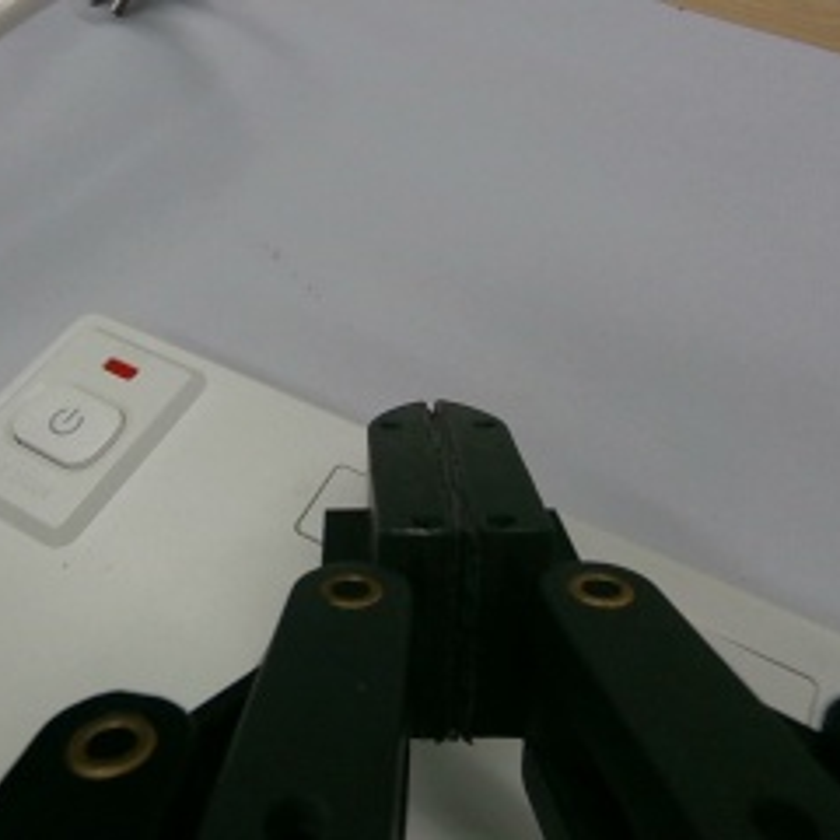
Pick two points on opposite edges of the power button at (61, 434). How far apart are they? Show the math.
Physical size: about 1.3 cm
Edges: (49, 459), (82, 393)
Size in pixels = sqrt((82 - 49)^2 + (459 - 393)^2) = 74 px
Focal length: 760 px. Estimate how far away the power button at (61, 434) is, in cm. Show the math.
Depth = focal length * physical size / size in pixels = 760 * 1.3 / 74 = 13.4 cm
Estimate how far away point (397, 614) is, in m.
0.07
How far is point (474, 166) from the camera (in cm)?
21.0
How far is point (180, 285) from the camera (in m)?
0.18
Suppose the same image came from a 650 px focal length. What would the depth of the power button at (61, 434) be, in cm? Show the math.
Depth = focal length * physical size / size in pixels = 650 * 1.3 / 74 = 11.4 cm
